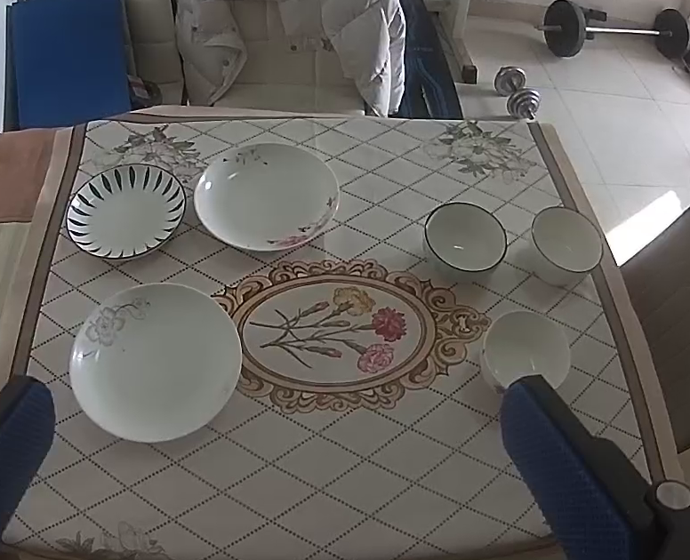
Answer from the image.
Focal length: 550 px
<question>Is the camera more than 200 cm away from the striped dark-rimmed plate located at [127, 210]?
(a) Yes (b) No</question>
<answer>(b)</answer>
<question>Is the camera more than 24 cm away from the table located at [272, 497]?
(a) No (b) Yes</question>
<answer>(b)</answer>
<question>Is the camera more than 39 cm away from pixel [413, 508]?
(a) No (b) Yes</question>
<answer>(b)</answer>
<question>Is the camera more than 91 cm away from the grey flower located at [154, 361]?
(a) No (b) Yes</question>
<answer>(a)</answer>
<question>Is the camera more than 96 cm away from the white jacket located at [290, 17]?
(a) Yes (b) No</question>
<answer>(a)</answer>
